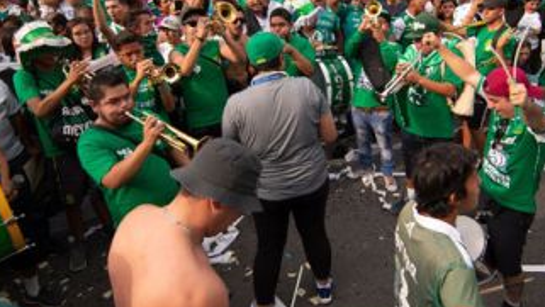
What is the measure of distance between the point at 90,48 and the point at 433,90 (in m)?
3.96

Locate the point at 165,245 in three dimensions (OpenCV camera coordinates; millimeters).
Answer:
(-425, 368, 2059)

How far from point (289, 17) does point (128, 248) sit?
14.4 feet

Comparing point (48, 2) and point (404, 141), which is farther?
point (48, 2)

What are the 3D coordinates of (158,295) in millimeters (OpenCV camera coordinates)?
(-427, 544, 1958)

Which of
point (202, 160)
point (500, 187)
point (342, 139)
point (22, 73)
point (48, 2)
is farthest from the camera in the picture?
point (48, 2)

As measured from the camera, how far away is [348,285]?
458 cm

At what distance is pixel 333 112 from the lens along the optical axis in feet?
20.9

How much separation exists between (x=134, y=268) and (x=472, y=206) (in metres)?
1.68

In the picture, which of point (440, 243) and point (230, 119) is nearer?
point (440, 243)

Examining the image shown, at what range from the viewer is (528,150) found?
3481 millimetres

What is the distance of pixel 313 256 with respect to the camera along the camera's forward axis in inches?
168

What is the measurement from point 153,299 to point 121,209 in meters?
1.89

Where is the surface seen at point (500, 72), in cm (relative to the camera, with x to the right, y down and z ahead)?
(169, -60, 338)

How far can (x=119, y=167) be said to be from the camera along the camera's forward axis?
3.56 meters

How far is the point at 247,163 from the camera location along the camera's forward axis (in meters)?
2.11

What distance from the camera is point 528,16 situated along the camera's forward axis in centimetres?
778

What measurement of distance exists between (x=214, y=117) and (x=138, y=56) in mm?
1065

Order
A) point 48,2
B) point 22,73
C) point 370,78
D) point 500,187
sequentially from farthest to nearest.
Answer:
point 48,2 > point 370,78 > point 22,73 > point 500,187

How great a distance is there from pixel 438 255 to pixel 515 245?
188cm

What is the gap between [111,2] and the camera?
6.97 meters

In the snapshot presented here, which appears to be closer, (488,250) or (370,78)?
(488,250)

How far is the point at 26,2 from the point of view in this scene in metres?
13.0
